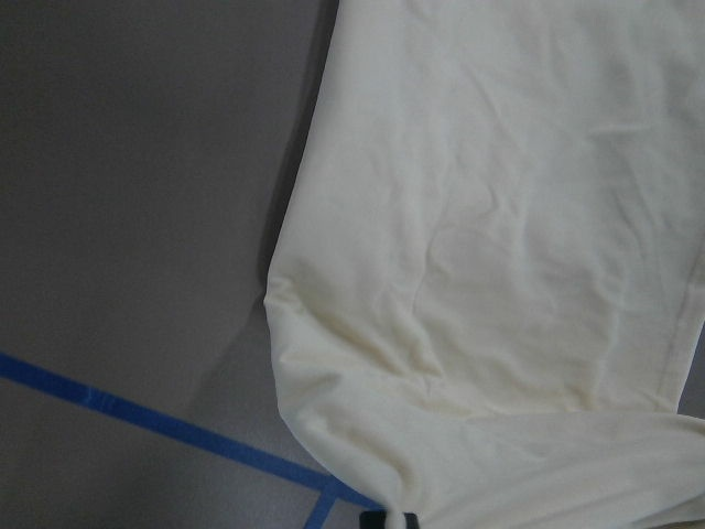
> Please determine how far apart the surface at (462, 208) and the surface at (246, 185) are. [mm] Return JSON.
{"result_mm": 116}
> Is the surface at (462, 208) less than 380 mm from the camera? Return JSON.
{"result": true}
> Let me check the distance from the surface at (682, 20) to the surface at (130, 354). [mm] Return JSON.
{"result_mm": 366}
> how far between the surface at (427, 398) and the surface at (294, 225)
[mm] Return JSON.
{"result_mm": 116}
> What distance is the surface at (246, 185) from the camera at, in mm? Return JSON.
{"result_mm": 253}
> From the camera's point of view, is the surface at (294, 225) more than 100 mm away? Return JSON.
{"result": true}
